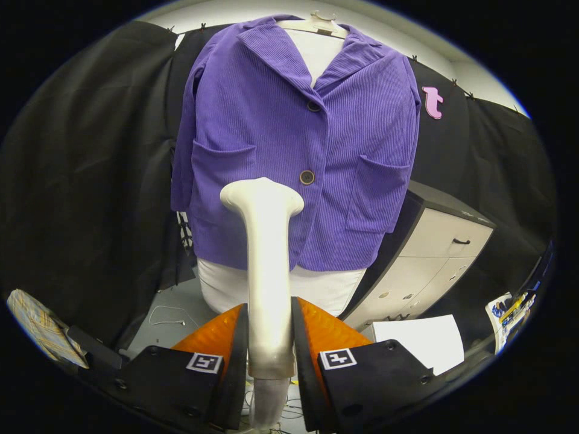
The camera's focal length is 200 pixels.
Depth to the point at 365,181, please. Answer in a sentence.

In camera coordinates, the point at 365,181 has a depth of 12.1 in.

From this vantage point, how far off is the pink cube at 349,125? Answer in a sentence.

I can't see the pink cube here.

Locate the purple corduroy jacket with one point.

266,138

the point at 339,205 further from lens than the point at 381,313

No.

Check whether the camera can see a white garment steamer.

Yes.

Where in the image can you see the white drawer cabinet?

435,253

